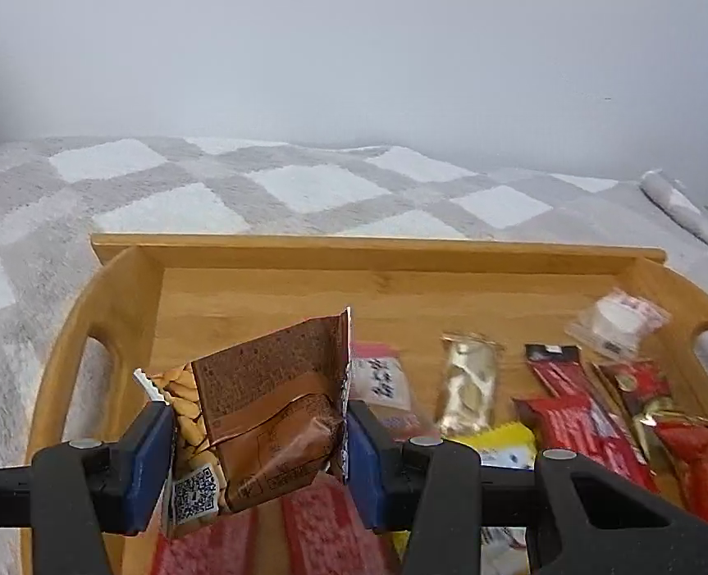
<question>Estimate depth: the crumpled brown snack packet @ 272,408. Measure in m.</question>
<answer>About 0.149 m.</answer>
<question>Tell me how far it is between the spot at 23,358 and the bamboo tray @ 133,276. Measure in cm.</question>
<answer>About 7.4 cm.</answer>
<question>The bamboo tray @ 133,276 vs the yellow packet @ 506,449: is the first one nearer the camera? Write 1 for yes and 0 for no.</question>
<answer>0</answer>
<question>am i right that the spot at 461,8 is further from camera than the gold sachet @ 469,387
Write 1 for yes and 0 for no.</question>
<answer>1</answer>
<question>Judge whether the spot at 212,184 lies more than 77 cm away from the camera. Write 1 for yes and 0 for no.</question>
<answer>0</answer>
